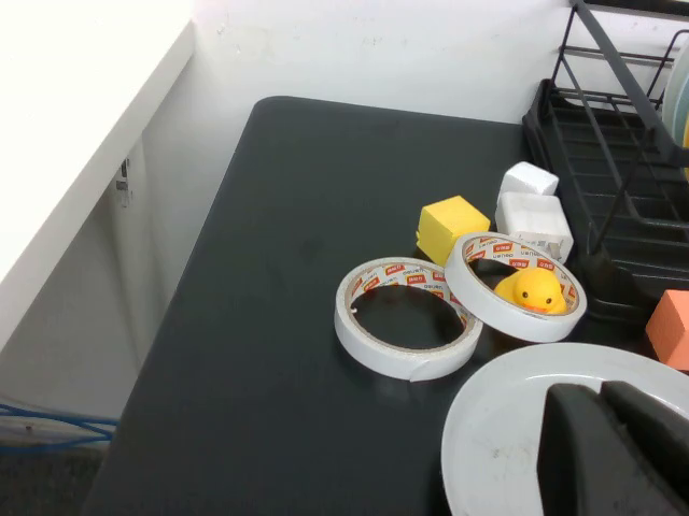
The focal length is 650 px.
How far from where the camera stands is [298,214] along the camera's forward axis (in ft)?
1.733

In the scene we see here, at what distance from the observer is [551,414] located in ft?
0.353

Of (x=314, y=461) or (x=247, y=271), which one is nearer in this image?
(x=314, y=461)

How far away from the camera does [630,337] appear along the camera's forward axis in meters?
0.449

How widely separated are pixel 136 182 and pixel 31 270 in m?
0.378

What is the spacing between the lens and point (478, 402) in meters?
0.375

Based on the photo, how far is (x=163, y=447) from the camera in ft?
1.137

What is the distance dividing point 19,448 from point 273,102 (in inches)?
38.57

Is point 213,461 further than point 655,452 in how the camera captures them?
Yes

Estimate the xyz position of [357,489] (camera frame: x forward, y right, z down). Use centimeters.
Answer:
(33.5, 0.9, 11.5)

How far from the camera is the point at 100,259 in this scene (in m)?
0.904

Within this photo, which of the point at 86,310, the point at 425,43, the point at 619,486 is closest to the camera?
the point at 619,486

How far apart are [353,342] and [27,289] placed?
0.694ft

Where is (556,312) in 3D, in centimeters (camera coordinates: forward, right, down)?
(42.9, 14.2, 3.0)

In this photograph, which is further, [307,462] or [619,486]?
[307,462]

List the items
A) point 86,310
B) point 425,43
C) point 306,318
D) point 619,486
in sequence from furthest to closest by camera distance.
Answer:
point 86,310
point 425,43
point 306,318
point 619,486

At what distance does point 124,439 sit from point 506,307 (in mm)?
240

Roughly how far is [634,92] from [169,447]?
382mm

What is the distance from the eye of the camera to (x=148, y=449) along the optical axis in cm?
34.5

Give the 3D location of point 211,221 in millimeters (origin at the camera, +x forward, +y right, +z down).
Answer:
(511, -101, -35)

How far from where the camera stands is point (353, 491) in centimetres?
33.4

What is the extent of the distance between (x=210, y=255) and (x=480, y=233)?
0.199 m

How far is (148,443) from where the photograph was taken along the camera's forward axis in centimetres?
34.8
